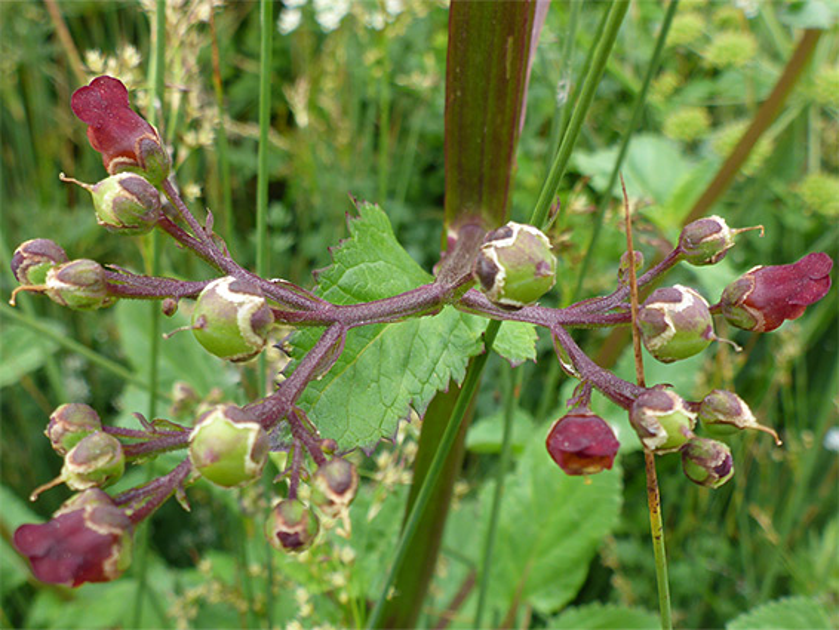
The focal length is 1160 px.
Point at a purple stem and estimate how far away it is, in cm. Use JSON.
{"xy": [229, 263], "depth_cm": 9.2}
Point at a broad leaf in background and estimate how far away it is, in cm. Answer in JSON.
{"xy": [390, 347], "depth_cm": 10.3}
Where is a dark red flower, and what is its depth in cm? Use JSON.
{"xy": [79, 541], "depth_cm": 8.0}
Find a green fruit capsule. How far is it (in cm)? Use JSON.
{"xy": [515, 266], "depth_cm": 8.1}
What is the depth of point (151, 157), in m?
0.09
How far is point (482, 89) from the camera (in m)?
0.10
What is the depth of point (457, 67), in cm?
10.3
